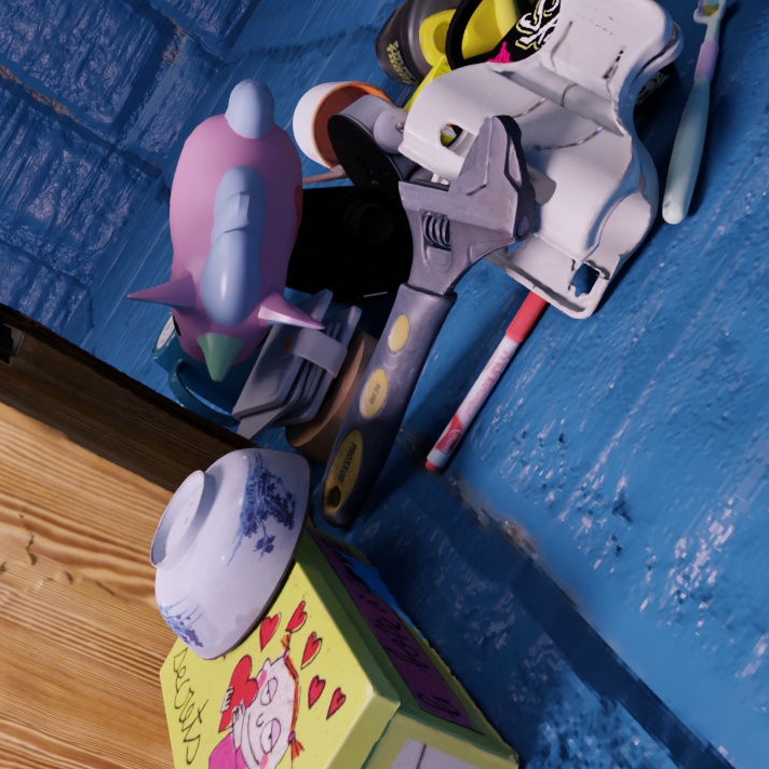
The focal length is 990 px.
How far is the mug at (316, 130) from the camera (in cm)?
93.3
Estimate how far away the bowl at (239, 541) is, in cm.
50.4
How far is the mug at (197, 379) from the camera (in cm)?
84.9
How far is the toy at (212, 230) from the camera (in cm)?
67.2
